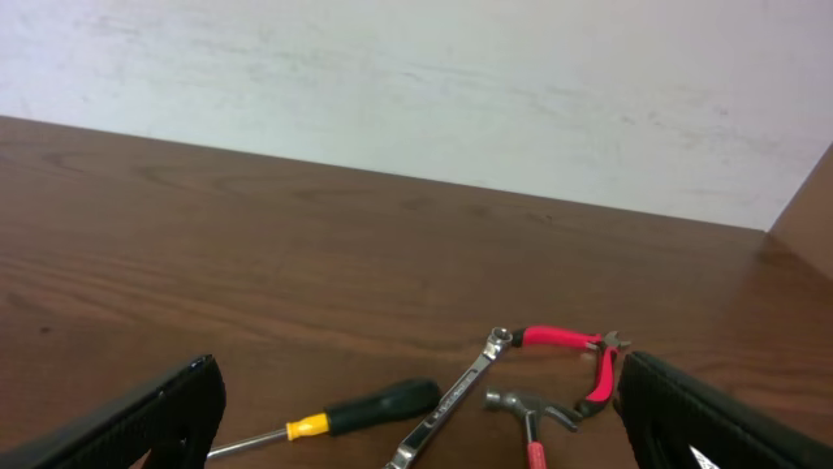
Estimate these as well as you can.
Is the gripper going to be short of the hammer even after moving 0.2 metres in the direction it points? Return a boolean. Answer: false
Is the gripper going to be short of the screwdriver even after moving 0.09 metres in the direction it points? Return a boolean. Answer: true
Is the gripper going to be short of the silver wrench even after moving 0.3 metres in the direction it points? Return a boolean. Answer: false
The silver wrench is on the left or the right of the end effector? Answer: right
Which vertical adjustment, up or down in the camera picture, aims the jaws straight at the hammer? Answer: down
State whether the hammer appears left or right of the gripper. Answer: right
